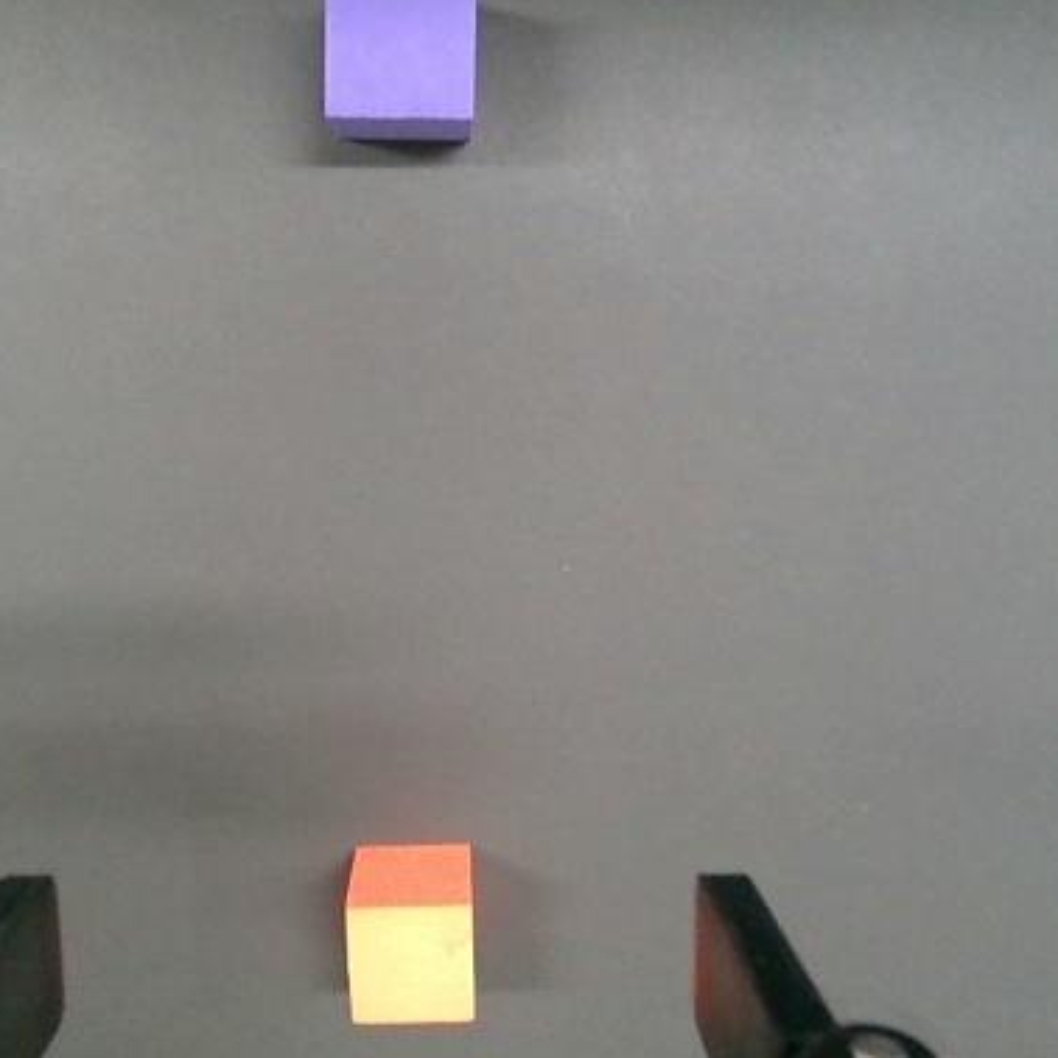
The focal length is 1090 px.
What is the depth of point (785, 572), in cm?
53.0
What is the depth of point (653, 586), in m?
0.534
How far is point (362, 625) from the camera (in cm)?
54.1
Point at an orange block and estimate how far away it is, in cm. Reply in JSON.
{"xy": [407, 933], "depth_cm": 51.2}
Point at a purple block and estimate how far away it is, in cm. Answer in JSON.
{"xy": [401, 46], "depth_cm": 43.2}
